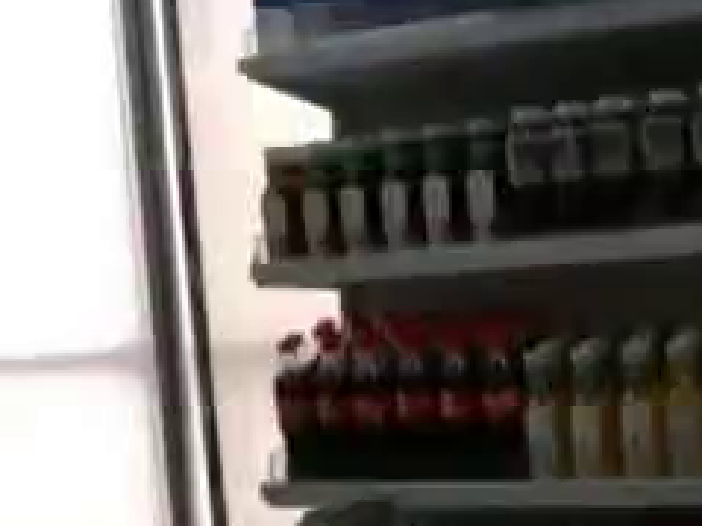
- The point at x=283, y=277 is how far from the camera? Tell me briefly.
- About 5.4 feet.
- The point at x=506, y=380 is how far from the camera? Tell me briefly.
- About 4.8 feet.
- The point at x=345, y=145 is how far from the camera? Tell me briefly.
- About 5.4 feet.
- The point at x=515, y=327 is how far from the camera? Tell me briefly.
- About 5.0 feet.
